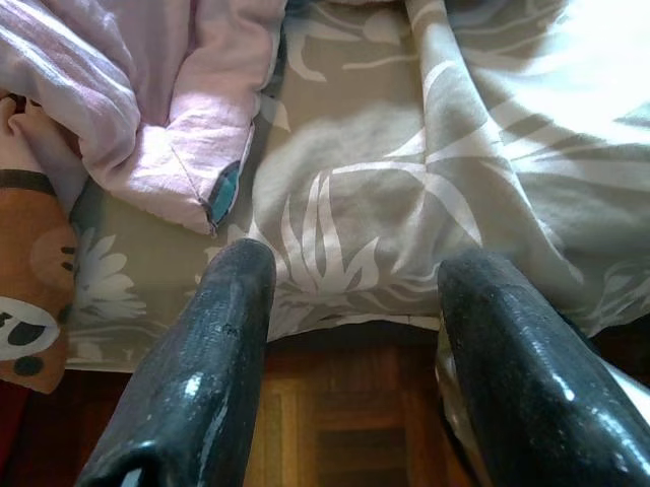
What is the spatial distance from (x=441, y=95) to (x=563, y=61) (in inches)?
2.83

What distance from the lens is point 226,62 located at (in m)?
0.238

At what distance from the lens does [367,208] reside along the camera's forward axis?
230mm

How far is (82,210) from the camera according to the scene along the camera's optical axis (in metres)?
0.248

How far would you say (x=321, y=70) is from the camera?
0.804 ft

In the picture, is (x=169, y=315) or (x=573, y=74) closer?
(x=573, y=74)

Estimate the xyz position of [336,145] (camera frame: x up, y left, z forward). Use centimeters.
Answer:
(5.3, -0.7, 23.3)

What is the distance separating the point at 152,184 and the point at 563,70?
227 mm

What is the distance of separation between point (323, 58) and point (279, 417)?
544 millimetres

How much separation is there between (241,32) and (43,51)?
10.3 cm

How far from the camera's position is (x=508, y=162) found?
21.2cm

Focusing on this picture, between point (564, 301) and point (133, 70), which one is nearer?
point (133, 70)

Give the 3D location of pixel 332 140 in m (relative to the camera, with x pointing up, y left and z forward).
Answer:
(0.057, -0.004, 0.234)

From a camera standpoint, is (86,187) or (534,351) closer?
(534,351)

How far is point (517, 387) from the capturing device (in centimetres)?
6.3

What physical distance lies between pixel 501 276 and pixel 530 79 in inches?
7.28

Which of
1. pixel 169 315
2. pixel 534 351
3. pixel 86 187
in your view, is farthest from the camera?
pixel 169 315

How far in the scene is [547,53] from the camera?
224 millimetres

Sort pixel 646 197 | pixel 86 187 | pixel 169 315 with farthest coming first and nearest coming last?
pixel 169 315 → pixel 86 187 → pixel 646 197

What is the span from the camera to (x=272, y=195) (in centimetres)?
23.9

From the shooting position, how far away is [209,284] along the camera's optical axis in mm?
77

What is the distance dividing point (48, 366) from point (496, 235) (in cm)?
29.6

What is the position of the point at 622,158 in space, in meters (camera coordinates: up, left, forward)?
(0.042, -0.152, 0.209)
